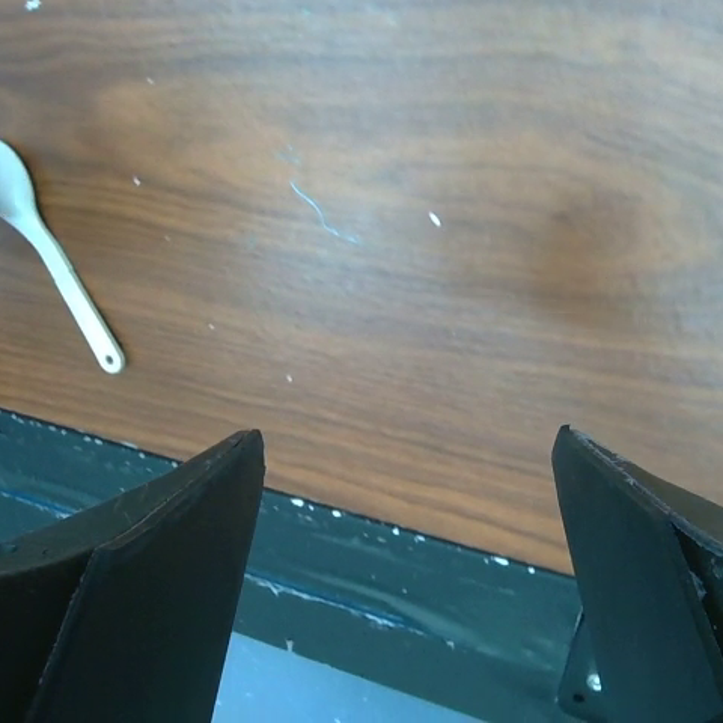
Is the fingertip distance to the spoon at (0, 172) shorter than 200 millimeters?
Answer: No.
